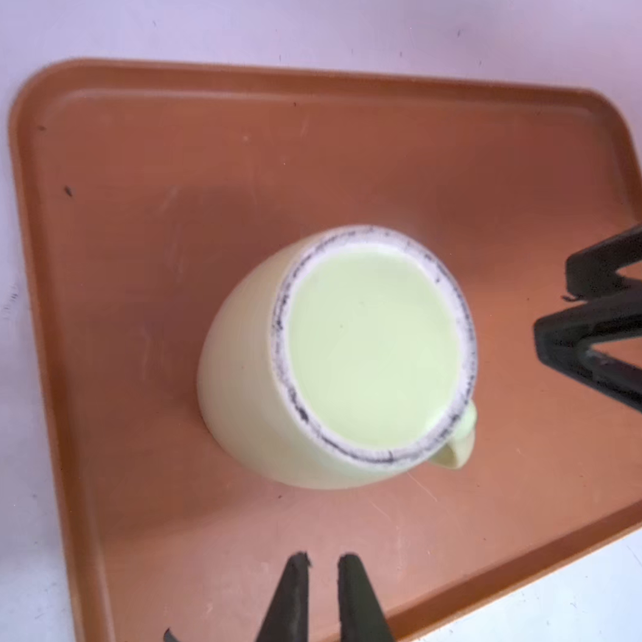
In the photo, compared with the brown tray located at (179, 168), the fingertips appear lower.
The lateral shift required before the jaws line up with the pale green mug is 0.4 centimeters to the right.
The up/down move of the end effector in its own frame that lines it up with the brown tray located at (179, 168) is 7.2 centimeters up.
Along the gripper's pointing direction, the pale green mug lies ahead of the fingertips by 2.3 centimeters.
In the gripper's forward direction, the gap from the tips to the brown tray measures 14.9 centimeters.
